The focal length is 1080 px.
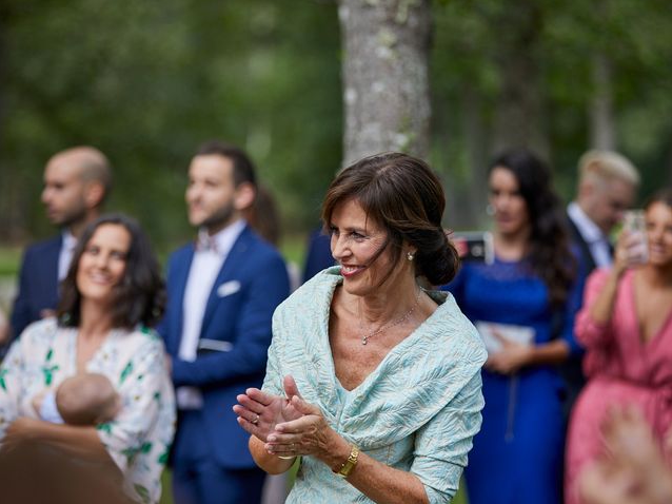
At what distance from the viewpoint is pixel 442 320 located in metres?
3.65

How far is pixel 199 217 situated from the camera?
20.1 feet

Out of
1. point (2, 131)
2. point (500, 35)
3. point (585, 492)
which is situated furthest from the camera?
point (2, 131)

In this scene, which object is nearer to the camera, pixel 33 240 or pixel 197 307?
pixel 197 307

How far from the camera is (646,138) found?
37.5m

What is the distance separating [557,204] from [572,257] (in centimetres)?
34

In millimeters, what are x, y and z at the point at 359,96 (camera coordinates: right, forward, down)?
(133, 6043, -869)

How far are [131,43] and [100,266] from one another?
24576mm

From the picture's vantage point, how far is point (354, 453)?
3.39 meters

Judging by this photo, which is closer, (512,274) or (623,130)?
(512,274)

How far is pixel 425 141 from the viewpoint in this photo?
6172 mm

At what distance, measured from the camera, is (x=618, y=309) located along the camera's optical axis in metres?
6.02

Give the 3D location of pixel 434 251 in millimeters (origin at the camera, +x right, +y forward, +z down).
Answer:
(339, 3717, -2)

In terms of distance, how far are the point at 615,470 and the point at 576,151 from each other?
40.5m

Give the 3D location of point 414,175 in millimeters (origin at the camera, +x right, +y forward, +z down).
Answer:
(259, 3570, -252)

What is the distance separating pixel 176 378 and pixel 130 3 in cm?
2097

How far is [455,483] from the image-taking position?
3.58 m

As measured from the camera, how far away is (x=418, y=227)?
11.8 ft

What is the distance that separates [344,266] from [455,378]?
1.70 ft

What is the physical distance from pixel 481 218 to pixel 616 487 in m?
30.0

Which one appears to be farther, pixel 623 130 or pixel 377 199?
pixel 623 130

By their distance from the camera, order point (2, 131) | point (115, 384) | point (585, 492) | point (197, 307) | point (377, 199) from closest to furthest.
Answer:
1. point (585, 492)
2. point (377, 199)
3. point (115, 384)
4. point (197, 307)
5. point (2, 131)

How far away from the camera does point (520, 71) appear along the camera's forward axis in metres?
14.3
